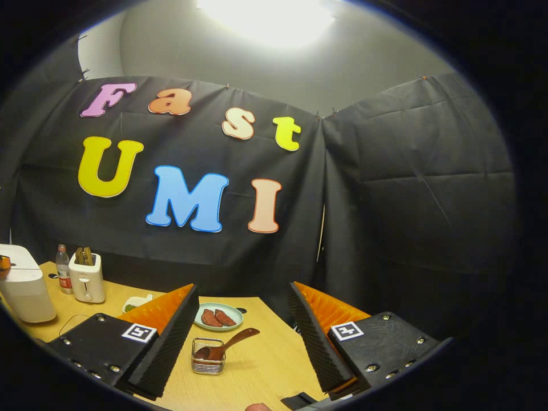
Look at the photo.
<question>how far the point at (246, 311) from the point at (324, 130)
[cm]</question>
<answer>around 132.8 cm</answer>
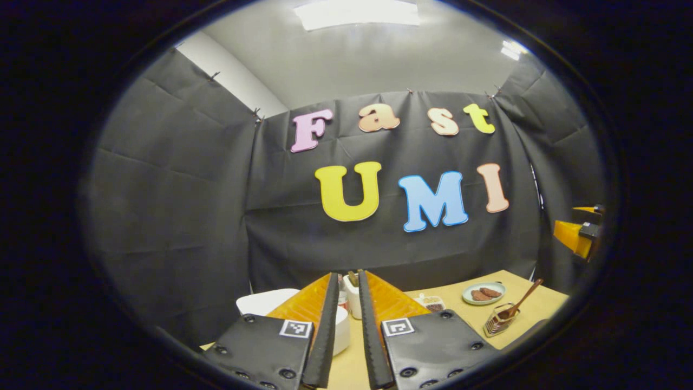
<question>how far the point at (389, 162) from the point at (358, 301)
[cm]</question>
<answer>around 79.6 cm</answer>
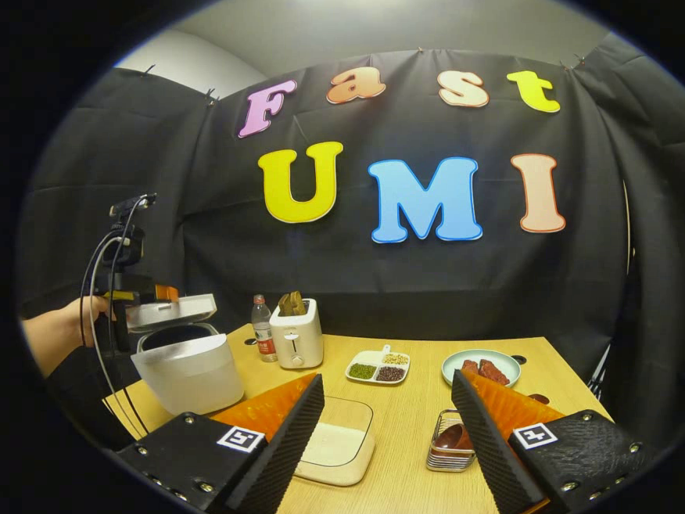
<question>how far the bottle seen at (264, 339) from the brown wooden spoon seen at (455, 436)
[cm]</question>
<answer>around 54.4 cm</answer>
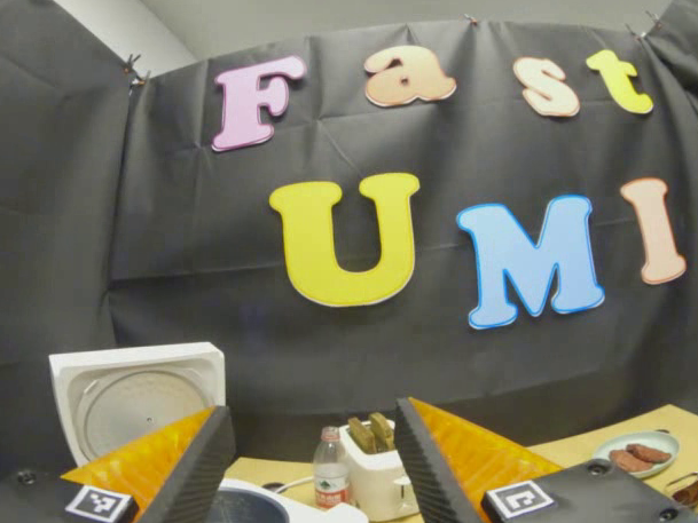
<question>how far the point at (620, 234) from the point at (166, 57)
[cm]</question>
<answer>around 293.9 cm</answer>
